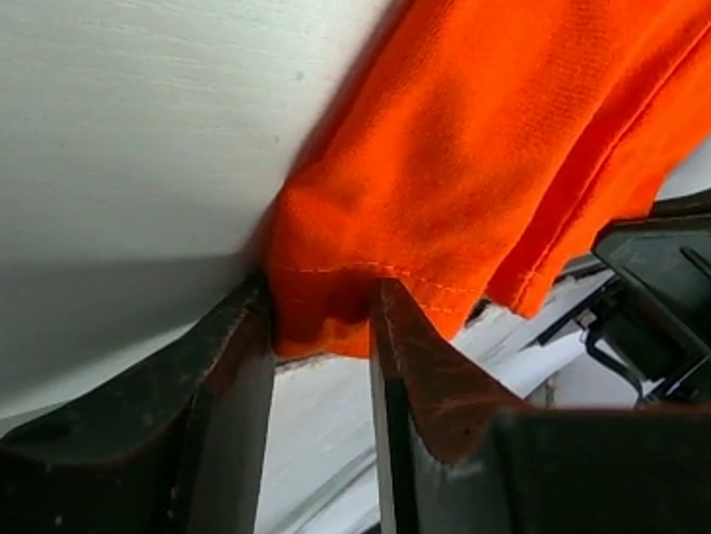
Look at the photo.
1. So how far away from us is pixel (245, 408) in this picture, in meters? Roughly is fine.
0.12 m
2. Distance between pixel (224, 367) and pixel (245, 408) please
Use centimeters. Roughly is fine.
2 cm
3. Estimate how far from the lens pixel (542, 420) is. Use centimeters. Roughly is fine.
4 cm
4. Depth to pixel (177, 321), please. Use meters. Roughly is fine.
0.14 m
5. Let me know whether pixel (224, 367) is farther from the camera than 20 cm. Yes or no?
No
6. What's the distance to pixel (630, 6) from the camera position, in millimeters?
121 mm
